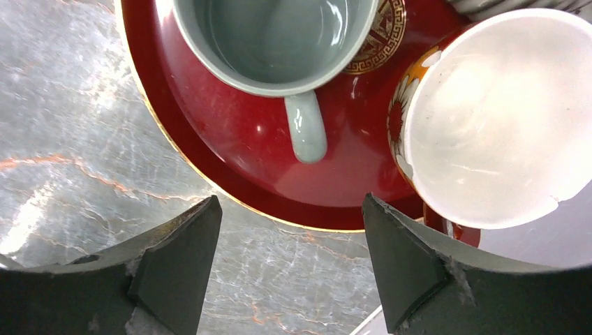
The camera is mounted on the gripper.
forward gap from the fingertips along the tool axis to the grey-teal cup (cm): 11.9
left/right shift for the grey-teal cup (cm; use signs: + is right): -1.2
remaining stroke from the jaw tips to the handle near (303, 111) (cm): 3.5
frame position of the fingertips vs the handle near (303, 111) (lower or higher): lower
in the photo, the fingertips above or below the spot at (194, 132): below
